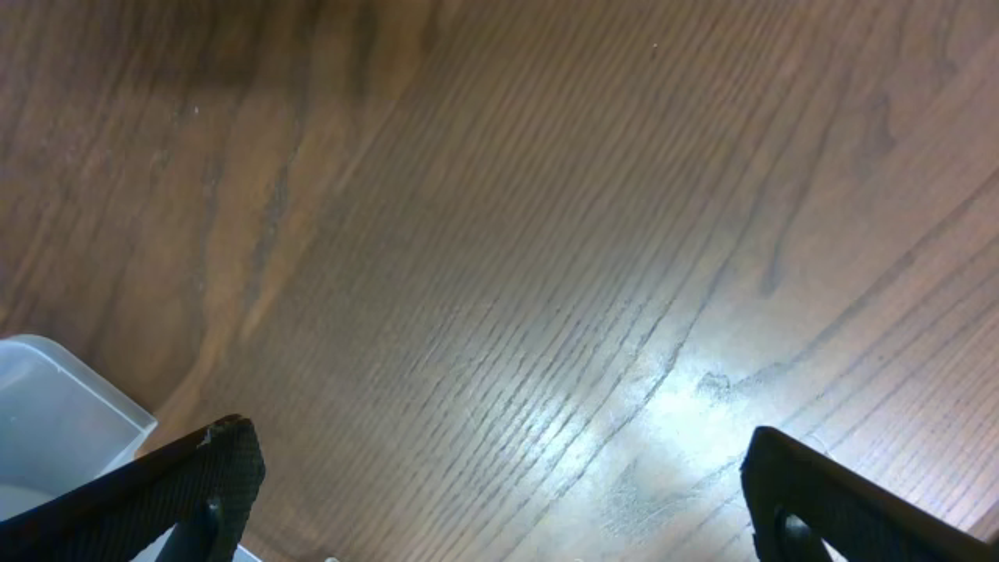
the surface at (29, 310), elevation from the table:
0.0 centimeters
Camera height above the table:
21.2 centimeters
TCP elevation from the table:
12.9 centimeters
